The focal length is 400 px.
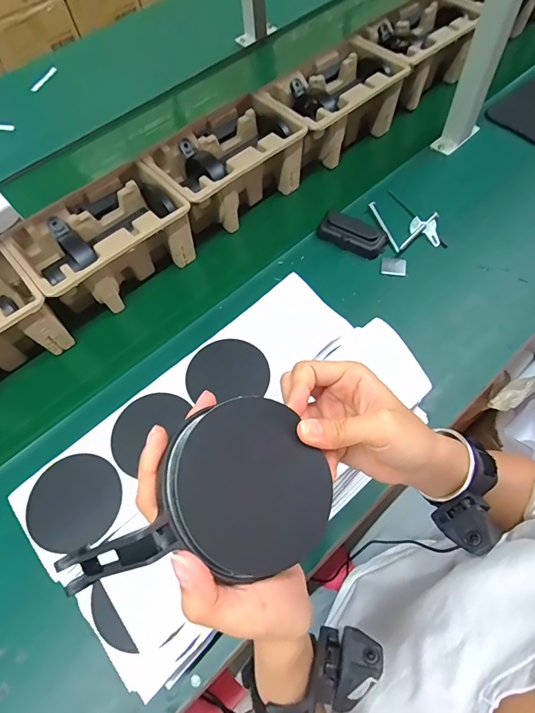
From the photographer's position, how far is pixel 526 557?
0.27 meters

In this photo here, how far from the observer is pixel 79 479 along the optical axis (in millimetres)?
421

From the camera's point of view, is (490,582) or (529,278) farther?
(529,278)

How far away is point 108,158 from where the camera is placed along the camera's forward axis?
1.83 m

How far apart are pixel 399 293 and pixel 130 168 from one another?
0.45 metres

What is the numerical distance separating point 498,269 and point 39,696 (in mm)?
774

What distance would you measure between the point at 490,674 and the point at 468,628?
0.03 metres

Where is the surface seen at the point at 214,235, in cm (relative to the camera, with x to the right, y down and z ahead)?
(-9.0, -20.7, 70.2)

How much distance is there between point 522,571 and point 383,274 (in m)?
0.44

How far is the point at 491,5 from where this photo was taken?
1.932ft

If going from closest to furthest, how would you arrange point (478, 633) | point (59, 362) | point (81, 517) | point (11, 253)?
point (478, 633) → point (81, 517) → point (11, 253) → point (59, 362)

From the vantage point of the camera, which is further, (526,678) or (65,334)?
(65,334)

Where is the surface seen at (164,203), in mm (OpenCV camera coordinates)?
(-147, -219, 592)

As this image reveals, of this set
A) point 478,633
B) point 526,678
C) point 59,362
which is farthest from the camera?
point 59,362

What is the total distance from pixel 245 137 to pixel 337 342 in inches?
16.57

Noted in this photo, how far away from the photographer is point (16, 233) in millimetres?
570

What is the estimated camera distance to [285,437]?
0.25 meters

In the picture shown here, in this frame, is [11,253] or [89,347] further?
[89,347]

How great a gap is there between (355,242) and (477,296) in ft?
0.66

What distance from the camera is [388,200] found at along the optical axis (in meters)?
0.69

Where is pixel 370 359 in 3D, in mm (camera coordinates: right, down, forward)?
(126, 4, 492)

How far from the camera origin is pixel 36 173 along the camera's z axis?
1695 mm

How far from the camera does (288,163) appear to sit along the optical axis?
26.48 inches
